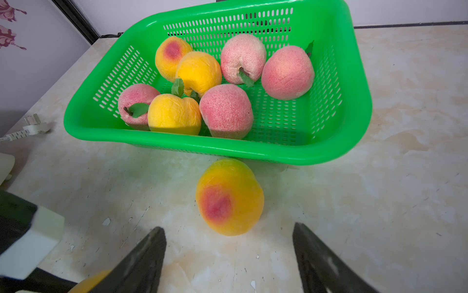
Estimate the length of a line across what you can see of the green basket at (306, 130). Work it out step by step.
Actual size: about 37.8 cm
Opposite edges: (83, 82), (366, 82)
Size in pixels = 366 - 83 = 283 px
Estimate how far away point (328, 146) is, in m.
0.14
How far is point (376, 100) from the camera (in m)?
0.25
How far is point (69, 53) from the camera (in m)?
0.56
